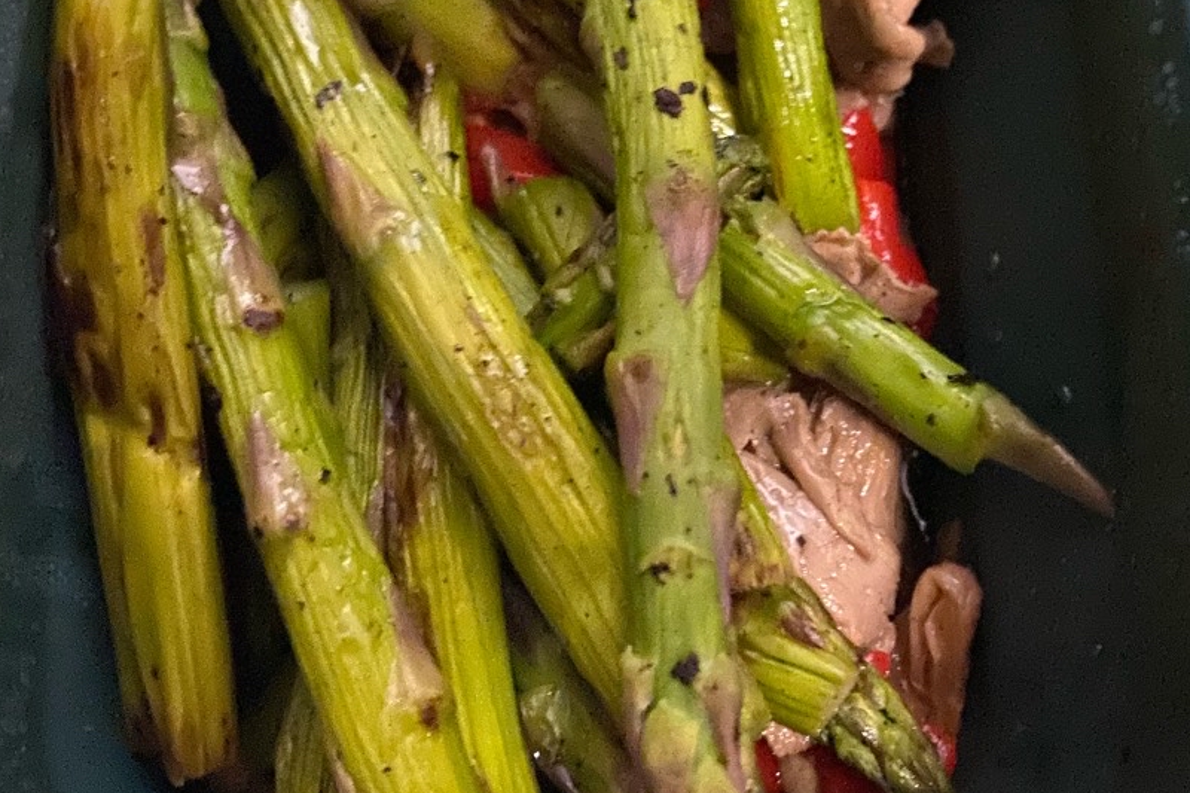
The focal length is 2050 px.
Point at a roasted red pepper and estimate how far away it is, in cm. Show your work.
Position in the image: (891, 240)
Edges: (864, 180), (931, 332)
Size in the image = √((931 - 864)² + (332 - 180)²) = 166 px
Real size ≈ 1.9 cm
Distance = focal length · real size / size in the image = 2050 · 1.9 / 166 = 23.5 cm
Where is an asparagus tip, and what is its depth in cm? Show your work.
Position in the image: (1040, 456)
Edges: (983, 409), (1114, 515)
Size in the image = √((1114 - 983)² + (515 - 409)²) = 169 px
Real size ≈ 1.7 cm
Distance = focal length · real size / size in the image = 2050 · 1.7 / 169 = 20.6 cm
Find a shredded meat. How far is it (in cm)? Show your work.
Position in the image: (827, 497)
Edges: (777, 390), (893, 643)
Size in the image = √((893 - 777)² + (643 - 390)²) = 278 px
Real size ≈ 2.9 cm
Distance = focal length · real size / size in the image = 2050 · 2.9 / 278 = 21.4 cm
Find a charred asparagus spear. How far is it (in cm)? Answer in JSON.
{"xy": [658, 293], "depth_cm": 19.1}
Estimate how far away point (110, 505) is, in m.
0.195
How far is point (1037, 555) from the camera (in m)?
0.211
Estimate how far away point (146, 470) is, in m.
0.193
